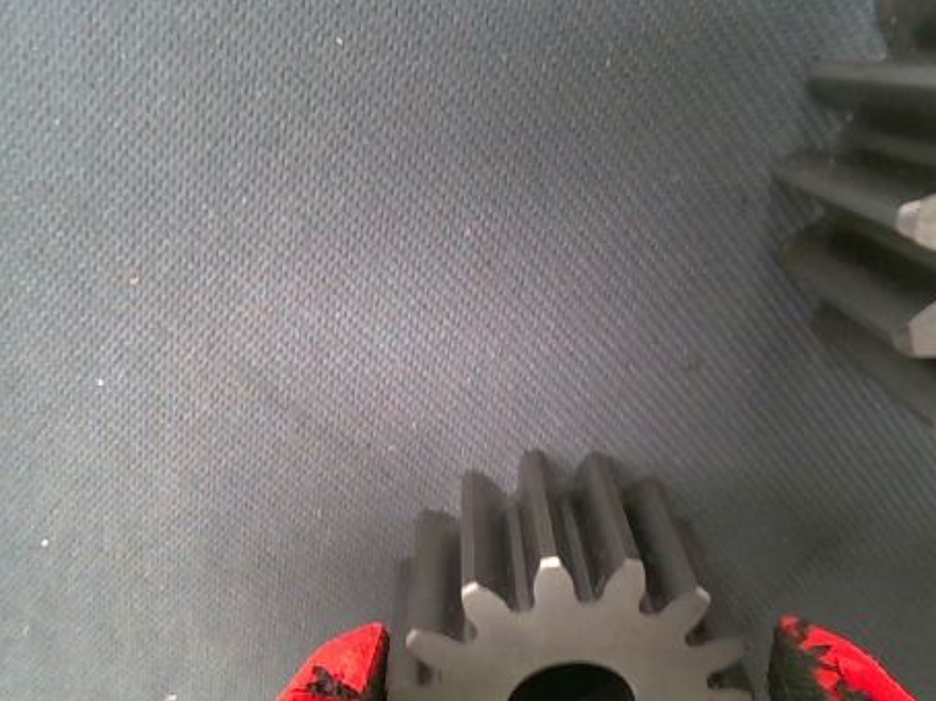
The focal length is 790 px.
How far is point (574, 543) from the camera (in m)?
0.088
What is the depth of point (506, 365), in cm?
9.7
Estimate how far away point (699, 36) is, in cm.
8.3
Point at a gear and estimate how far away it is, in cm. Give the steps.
Position in the image: (582, 691)
Opposite edges: (391, 659), (727, 622)
Span in pixels = √((727 - 391)² + (659 - 622)²) = 338 px
True span ≈ 3.7 cm
Depth = focal length · true span / span in pixels = 790 · 3.7 / 338 = 8.6 cm
